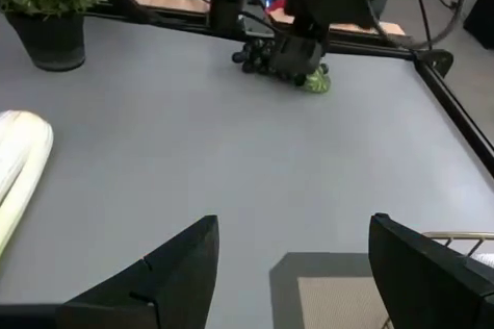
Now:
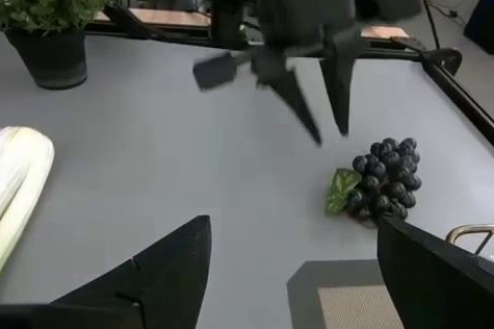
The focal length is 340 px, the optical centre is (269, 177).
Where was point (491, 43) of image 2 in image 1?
[489, 38]
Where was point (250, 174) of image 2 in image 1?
[240, 166]
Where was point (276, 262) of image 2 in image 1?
[260, 252]
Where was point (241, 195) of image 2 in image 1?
[231, 186]
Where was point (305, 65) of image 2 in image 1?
hidden
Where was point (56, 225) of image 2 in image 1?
[55, 208]
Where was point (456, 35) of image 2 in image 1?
[455, 28]
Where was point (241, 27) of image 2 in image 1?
[240, 16]
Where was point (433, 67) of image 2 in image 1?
[424, 67]
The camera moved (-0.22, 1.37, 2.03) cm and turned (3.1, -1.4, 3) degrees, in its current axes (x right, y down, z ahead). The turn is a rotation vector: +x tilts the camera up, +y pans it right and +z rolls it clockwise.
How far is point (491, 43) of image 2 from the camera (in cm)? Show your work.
Same point in image 1: (489, 38)
Lens distortion: small
With the camera's turn undone = (489, 38) rotated by (-3.1, 1.4, -3) degrees = (489, 46)
Disparity in y = 46 - 43 = 3 px, too small to triangulate
Depth ≈ 306.8 cm
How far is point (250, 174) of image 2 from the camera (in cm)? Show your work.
Same point in image 1: (240, 166)
Lens distortion: small
With the camera's turn undone = (240, 166) rotated by (-3.1, 1.4, -3) degrees = (248, 186)
Disparity in y = 186 - 174 = 12 px
Pixels from centre = 186 - 177 = 9 px
Depth = (focal length * move down - pixels from centre * move ahead) / disparity = (340 * 1.37 - 9 * 2.03) / 12 = (465.8 - 18.27) / 12 = 447.53 / 12 = 37.3 cm
